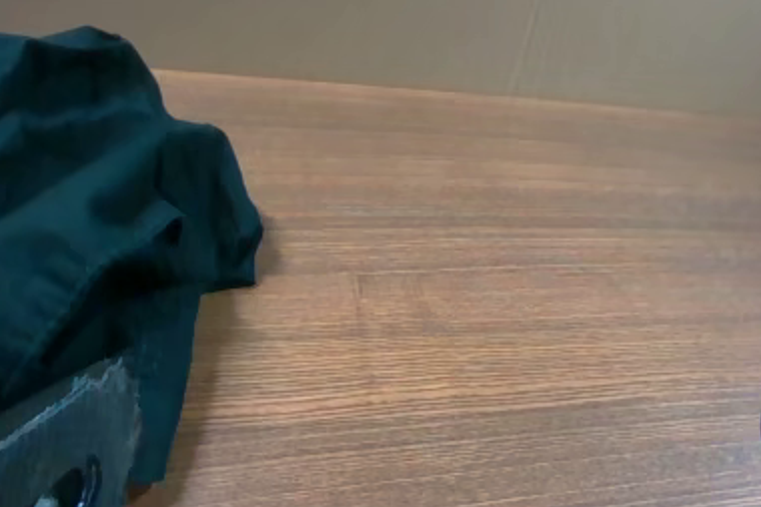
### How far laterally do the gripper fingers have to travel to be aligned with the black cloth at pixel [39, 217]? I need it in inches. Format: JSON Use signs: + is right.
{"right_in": -6.3}

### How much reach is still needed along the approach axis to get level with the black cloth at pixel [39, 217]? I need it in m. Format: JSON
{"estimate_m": 0.141}

